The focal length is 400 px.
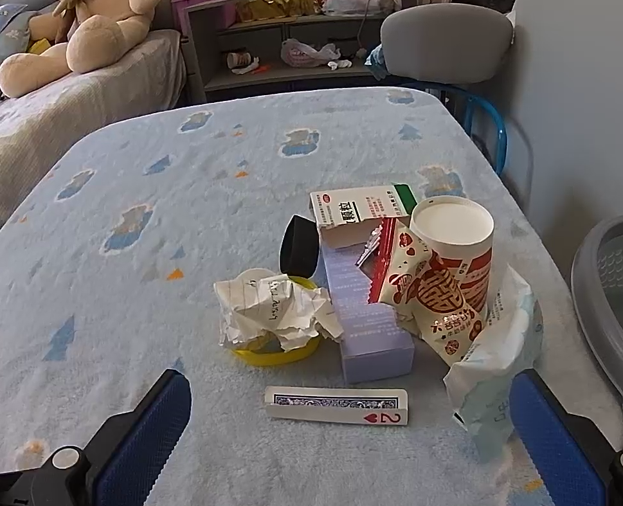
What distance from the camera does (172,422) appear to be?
3.89 inches

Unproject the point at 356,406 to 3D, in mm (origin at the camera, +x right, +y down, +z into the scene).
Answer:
(25, 89, 217)

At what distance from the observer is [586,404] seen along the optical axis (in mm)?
200

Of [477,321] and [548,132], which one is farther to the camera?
[548,132]

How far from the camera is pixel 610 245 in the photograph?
0.995 ft

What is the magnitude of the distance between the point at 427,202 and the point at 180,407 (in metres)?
0.20

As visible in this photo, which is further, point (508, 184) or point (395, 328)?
point (508, 184)

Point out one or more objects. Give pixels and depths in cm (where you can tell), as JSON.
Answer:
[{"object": "glossy yellow plastic lid", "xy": [278, 357]}, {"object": "lilac box", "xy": [371, 325], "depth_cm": 23.7}]

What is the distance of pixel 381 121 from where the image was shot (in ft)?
1.80

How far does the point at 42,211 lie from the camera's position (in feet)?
1.57

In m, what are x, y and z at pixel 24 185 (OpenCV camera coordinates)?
(-0.603, -0.148, 0.660)

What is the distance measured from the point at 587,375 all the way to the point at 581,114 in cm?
66.5

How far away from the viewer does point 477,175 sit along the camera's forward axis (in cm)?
41.6

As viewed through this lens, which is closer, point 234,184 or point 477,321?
point 477,321

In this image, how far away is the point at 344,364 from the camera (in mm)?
227

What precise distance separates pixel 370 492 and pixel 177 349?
17.1 cm

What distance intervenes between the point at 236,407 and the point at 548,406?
0.656 feet

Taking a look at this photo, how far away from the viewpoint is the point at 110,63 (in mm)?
1068
